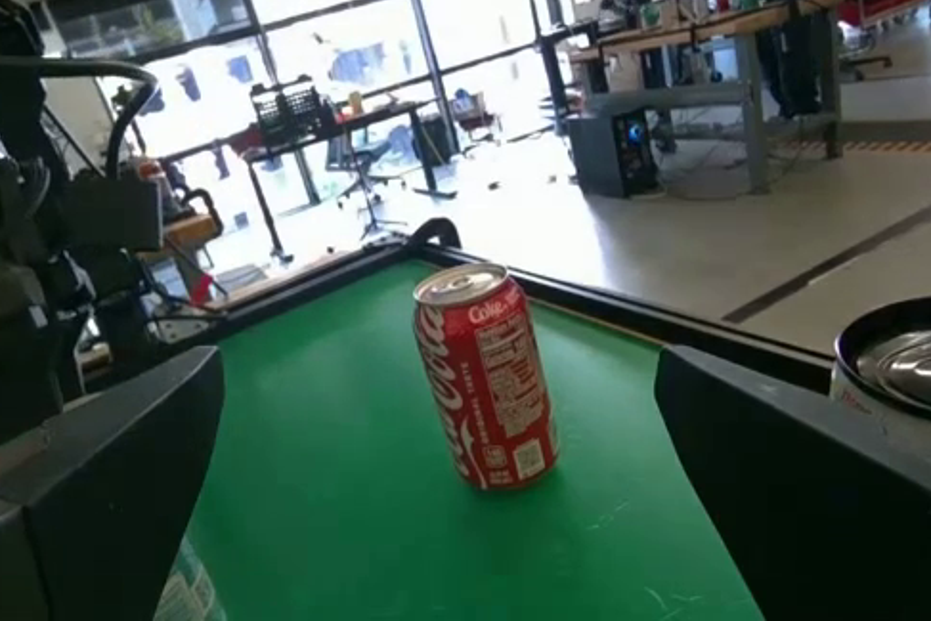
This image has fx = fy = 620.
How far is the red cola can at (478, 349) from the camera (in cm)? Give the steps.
Real size ≈ 12.7 cm
Edges: (457, 266), (513, 488)
Size in pixels = sqrt((513 - 457)^2 + (488 - 266)^2) = 229 px
Distance = focal length * real size / size in pixels = 620 * 12.7 / 229 = 34.4 cm
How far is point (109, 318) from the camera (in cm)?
65.3
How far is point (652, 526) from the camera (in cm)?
29.4
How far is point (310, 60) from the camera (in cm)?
436.0
